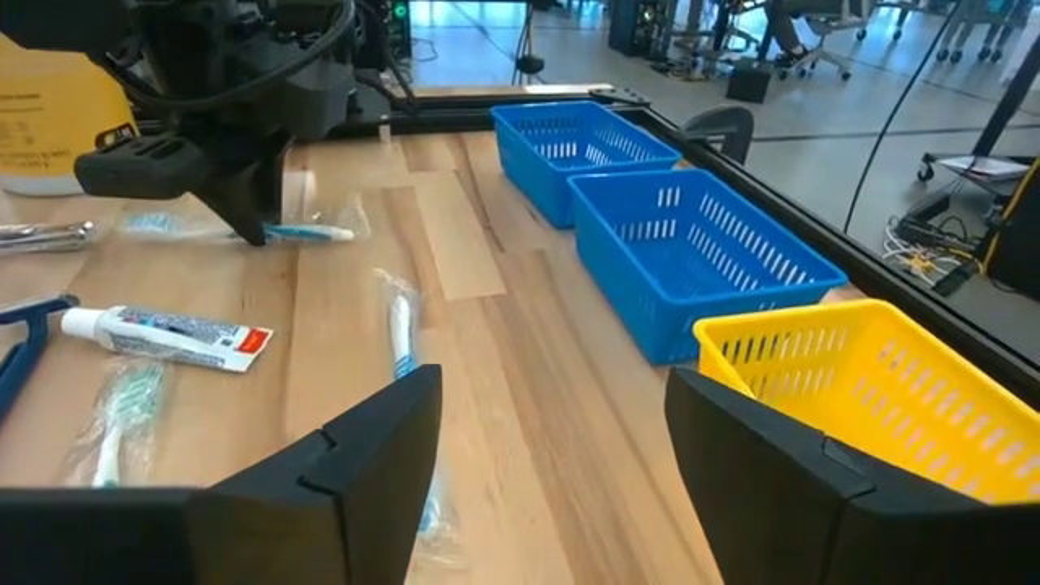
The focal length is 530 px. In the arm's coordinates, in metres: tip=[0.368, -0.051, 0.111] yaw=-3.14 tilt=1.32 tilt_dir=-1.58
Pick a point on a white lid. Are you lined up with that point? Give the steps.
White lid: pixel (82, 317)
Spot straight below the gripper: below the picture
Error right in the picture: about -0.240 m
Error up in the picture: about 0.146 m
Picture right, in the arm's axes = (cos(yaw), sin(yaw)) = (cos(-3.14), sin(-3.14)) = (-1.000, -0.002)
Picture up, in the arm's axes = (-sin(yaw), cos(yaw)) = (0.002, -1.000)
Move = error right * picture right + error up * picture up = -0.240 * (-1.000, -0.002) + 0.146 * (0.002, -1.000) = (0.240, -0.146) m
Target = tip + move = (0.368, -0.051) + (0.240, -0.146) = (0.608, -0.197) m
Length of the move = sqrt(0.240^2 + (-0.146)^2) = 0.281 m
Lined up (within 0.02 m)? 0.281 >= 0.02, so no
